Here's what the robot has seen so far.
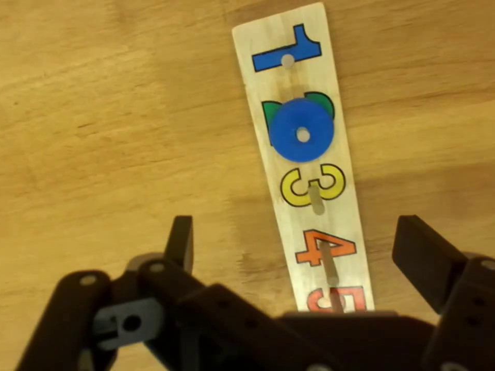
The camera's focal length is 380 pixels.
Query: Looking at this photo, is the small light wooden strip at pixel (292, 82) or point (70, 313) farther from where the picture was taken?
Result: small light wooden strip at pixel (292, 82)
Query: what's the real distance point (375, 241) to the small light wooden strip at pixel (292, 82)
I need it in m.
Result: 0.123
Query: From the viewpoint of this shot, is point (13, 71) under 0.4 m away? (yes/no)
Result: Yes.
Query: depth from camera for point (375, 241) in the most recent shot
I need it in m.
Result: 0.265
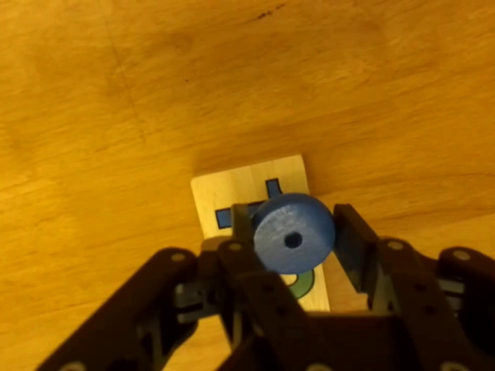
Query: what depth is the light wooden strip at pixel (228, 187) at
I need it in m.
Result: 0.181
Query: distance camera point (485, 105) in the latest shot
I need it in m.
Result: 0.179
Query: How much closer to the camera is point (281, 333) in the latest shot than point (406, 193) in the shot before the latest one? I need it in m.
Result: 0.174
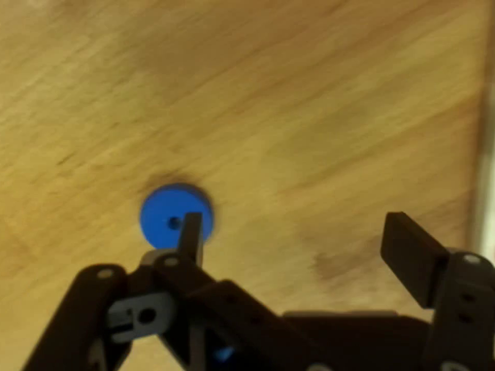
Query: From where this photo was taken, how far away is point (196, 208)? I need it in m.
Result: 0.186
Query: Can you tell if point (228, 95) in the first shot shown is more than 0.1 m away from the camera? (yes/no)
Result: Yes.
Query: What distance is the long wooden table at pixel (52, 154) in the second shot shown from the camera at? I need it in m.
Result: 0.180
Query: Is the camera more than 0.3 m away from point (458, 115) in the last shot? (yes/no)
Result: No.
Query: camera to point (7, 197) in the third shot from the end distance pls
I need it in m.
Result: 0.266
